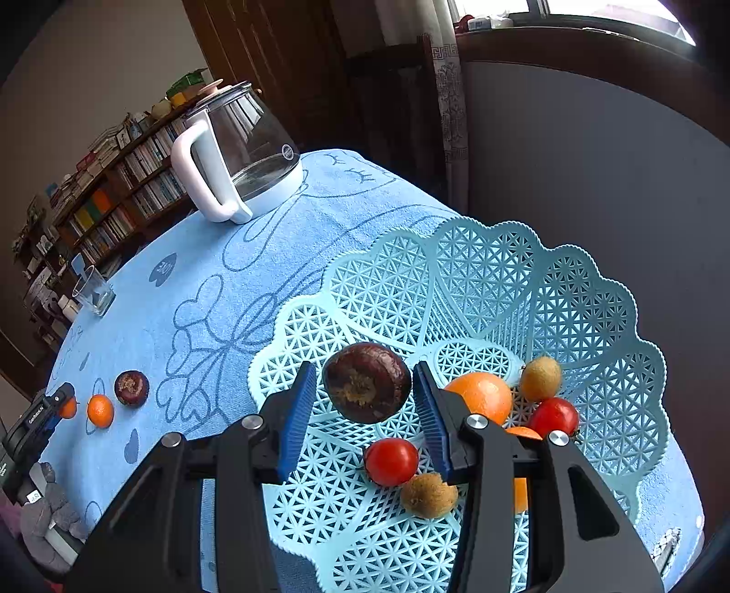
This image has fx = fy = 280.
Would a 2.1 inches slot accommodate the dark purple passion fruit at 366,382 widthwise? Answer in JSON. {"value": true}
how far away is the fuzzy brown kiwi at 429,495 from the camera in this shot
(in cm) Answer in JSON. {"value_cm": 10.2}
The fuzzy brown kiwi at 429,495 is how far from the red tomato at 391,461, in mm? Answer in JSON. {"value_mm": 26}
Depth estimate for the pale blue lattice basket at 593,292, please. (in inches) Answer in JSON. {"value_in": 4.8}
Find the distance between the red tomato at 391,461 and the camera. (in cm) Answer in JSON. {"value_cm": 11.8}
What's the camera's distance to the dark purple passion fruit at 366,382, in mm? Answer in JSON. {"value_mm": 111}
